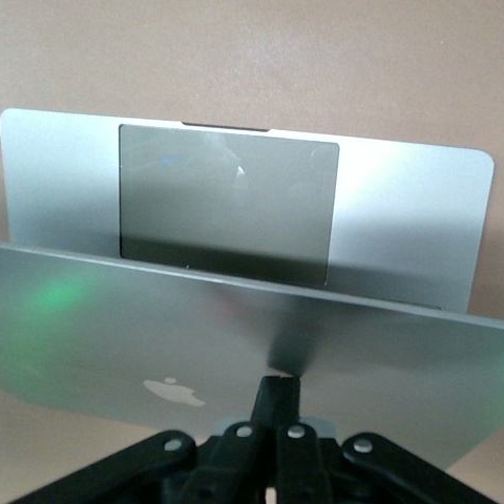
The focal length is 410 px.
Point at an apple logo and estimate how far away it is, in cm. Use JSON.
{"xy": [174, 393], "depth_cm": 19.4}
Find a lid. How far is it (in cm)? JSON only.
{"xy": [390, 357], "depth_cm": 14.1}
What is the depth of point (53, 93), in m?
0.26
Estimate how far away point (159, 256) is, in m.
0.26
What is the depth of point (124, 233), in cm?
26.1
